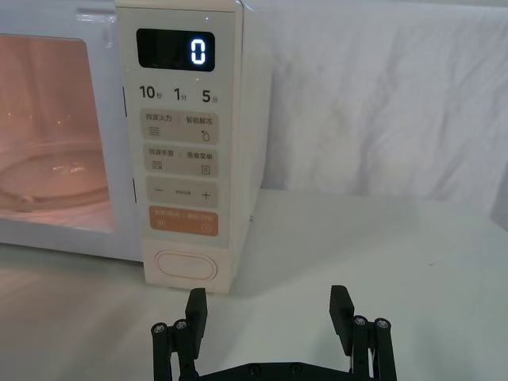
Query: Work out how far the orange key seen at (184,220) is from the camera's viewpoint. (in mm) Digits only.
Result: 259
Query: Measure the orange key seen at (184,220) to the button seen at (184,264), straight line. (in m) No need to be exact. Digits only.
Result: 0.05
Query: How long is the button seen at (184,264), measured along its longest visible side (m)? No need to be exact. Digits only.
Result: 0.06
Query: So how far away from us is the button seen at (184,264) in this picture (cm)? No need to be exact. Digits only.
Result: 28
